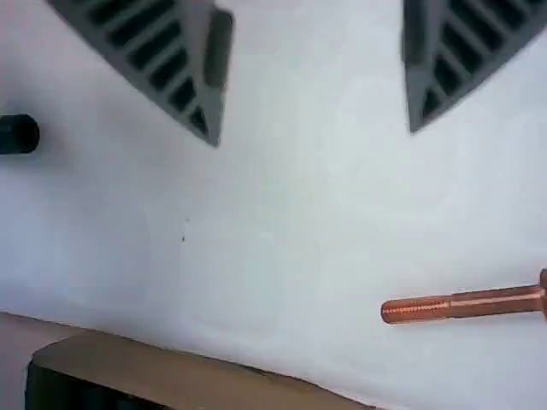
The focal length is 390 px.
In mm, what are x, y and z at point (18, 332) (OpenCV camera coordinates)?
(-154, 83, 244)

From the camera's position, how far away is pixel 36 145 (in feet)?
0.829

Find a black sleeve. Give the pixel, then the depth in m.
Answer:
(17, 135), 0.243 m

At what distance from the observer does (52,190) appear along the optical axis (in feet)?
0.834

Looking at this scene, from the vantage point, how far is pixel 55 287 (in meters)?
0.250

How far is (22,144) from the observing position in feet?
0.810

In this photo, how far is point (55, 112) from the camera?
0.255 m

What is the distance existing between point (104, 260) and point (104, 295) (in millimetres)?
22

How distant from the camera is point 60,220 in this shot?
0.832 ft

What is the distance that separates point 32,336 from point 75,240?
6.5cm

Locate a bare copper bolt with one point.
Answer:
(462, 305)

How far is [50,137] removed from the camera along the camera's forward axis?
25.6cm

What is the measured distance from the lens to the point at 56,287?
0.822 feet

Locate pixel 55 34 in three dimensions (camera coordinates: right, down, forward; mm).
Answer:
(-135, -107, 252)
